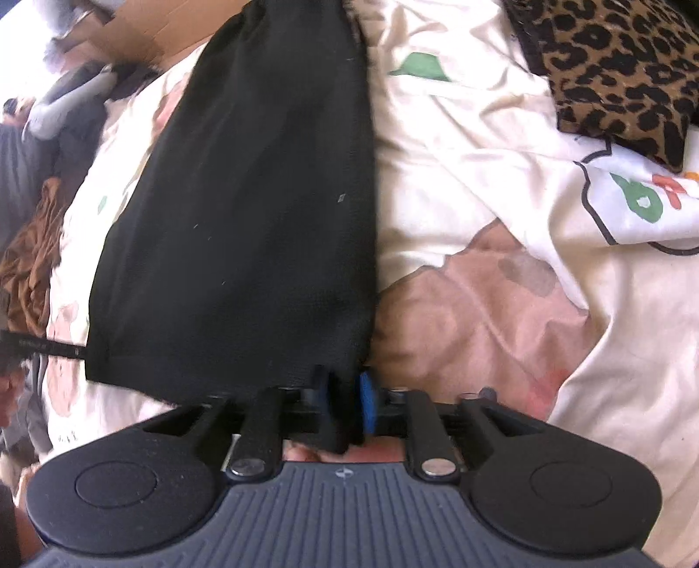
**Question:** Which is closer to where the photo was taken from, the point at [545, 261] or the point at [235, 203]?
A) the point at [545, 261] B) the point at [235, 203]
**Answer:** A) the point at [545, 261]

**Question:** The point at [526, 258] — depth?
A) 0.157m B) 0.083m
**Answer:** A) 0.157m

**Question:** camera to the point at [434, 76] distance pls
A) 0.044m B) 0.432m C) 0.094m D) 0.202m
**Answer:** D) 0.202m

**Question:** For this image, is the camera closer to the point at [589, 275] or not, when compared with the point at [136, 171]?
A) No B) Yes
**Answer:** B) Yes

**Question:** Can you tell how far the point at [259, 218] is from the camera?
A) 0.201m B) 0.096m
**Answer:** A) 0.201m

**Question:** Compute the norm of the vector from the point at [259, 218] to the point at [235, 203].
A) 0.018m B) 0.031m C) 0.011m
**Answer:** B) 0.031m

